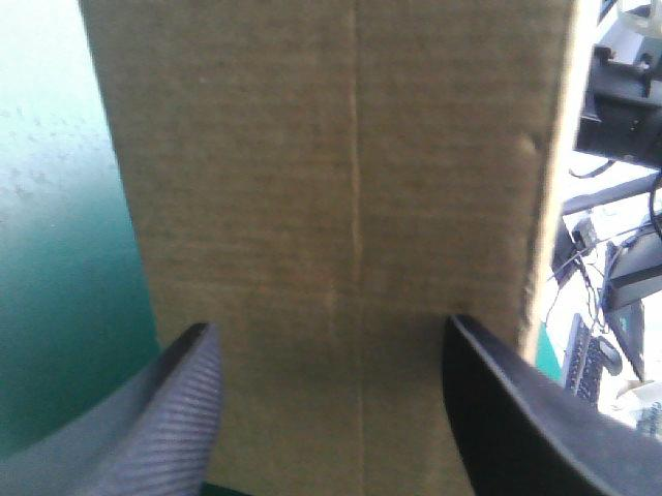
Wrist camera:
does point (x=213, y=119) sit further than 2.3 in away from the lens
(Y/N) Y
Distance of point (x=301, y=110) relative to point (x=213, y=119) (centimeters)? Roughly 2.1 cm.
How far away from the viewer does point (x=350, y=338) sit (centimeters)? 13.1 cm from the camera.
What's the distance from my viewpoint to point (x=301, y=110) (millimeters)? 109 mm.
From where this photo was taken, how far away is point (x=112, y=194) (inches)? The camera is 13.7 in from point (x=112, y=194).
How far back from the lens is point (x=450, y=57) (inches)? I'd say 3.9 in.
